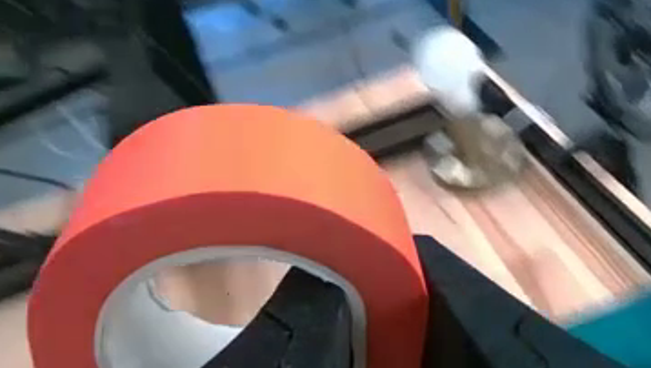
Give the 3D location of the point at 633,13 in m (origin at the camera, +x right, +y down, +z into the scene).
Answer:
(0.881, -0.486, 1.643)

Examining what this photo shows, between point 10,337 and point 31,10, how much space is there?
18.37 inches

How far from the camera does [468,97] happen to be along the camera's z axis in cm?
56.0

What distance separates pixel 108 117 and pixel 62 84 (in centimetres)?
50.2

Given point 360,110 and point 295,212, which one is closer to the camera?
point 295,212

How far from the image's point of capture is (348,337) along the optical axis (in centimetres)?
7.6

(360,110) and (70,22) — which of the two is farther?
(360,110)

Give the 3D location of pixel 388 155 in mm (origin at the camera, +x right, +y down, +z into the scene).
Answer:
(72, -33, 671)

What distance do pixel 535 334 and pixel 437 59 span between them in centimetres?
49.3

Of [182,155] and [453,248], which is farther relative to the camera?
[453,248]

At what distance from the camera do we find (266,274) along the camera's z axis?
58.3 cm

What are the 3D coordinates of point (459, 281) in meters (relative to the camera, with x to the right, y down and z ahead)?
(0.019, 0.014, 0.085)

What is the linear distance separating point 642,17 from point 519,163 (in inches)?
53.01

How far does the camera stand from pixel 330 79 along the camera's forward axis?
254.3cm

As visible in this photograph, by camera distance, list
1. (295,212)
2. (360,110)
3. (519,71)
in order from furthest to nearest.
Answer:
(519,71)
(360,110)
(295,212)

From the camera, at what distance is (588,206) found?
0.541 m

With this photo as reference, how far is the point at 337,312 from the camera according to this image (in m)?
0.075

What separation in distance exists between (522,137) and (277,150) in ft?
1.908

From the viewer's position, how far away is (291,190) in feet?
0.254

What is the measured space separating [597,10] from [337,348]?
181.3 cm

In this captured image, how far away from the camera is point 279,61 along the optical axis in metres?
2.800

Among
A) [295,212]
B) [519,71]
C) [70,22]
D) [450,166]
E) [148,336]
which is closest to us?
[295,212]

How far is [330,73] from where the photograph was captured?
2.586m
